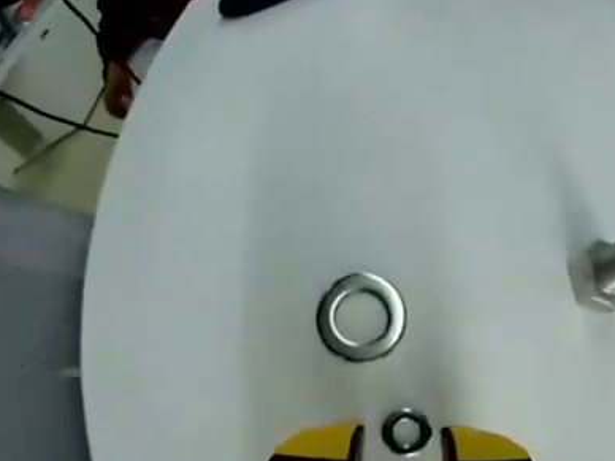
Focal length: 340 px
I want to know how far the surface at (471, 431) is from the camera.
around 3.1 inches
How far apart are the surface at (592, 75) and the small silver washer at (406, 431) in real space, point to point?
around 10.2 inches
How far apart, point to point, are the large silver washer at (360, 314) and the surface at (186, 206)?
around 4.3 inches
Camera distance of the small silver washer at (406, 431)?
around 4.2 inches
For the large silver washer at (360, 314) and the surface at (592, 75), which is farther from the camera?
the surface at (592, 75)
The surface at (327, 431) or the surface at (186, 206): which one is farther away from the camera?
the surface at (186, 206)
